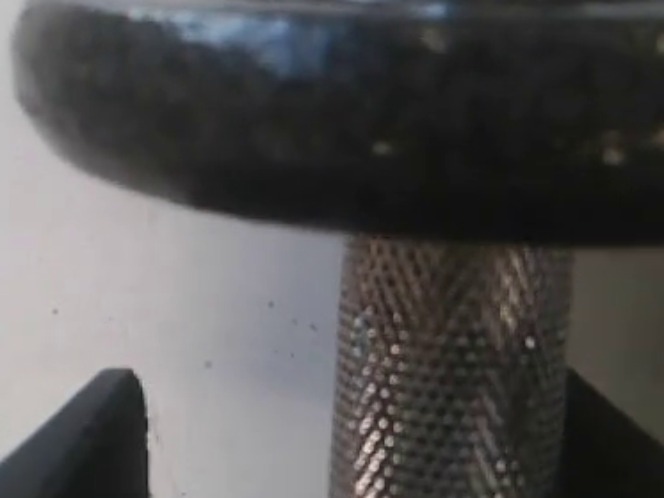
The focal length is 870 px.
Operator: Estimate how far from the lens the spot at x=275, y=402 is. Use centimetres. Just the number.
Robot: 14.8
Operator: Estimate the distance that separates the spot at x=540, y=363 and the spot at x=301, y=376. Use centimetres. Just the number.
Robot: 6.5
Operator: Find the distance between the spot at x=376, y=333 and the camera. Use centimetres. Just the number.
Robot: 8.9
